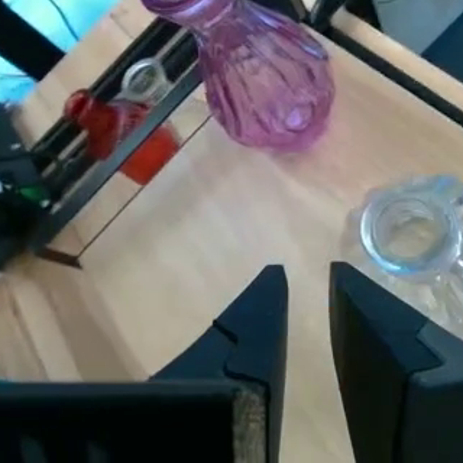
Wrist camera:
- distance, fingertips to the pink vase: 4.5 inches
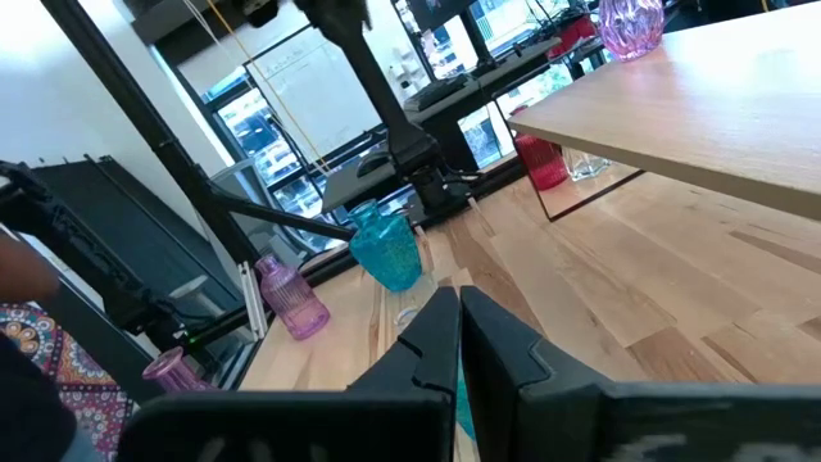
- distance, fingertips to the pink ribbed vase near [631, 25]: 16.9 inches
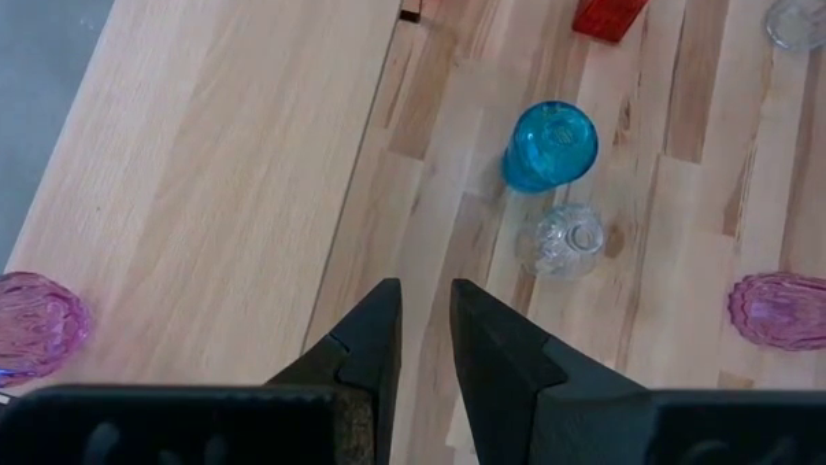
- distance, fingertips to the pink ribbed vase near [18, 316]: 9.2 inches
